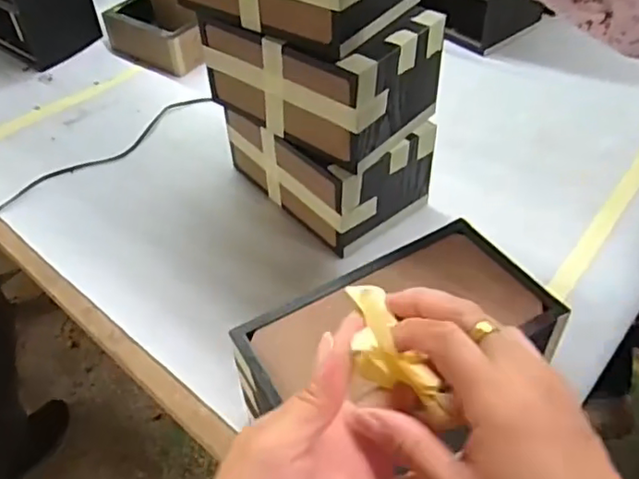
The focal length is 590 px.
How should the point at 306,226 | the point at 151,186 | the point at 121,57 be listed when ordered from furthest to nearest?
the point at 121,57 → the point at 151,186 → the point at 306,226

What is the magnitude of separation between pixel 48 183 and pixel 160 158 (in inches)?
5.80

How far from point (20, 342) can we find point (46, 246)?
0.828 metres

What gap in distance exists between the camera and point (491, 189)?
743 mm

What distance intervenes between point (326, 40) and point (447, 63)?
0.483 metres

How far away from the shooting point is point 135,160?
2.551 feet

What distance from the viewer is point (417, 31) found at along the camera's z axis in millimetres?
534

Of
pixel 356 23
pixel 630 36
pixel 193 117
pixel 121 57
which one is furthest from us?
pixel 121 57

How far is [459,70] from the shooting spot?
0.916 metres

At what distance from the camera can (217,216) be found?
70.6 centimetres

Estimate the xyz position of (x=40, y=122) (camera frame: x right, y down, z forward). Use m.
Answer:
(-0.408, -0.171, 0.824)

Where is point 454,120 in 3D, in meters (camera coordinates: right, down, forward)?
(0.191, -0.170, 0.854)

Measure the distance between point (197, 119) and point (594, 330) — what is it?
550 millimetres

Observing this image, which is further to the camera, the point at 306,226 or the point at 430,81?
the point at 306,226

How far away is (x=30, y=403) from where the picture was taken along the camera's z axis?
1.243 m

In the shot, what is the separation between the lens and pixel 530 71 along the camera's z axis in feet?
2.823

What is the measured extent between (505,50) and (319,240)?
1.519 feet

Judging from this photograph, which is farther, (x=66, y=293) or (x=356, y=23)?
(x=66, y=293)

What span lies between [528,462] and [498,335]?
56 mm

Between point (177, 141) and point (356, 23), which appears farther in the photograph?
point (177, 141)

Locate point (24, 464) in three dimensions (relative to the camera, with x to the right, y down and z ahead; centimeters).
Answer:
(-57.7, 44.0, 114.3)

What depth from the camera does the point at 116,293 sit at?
2.063 ft

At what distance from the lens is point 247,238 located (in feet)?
2.235
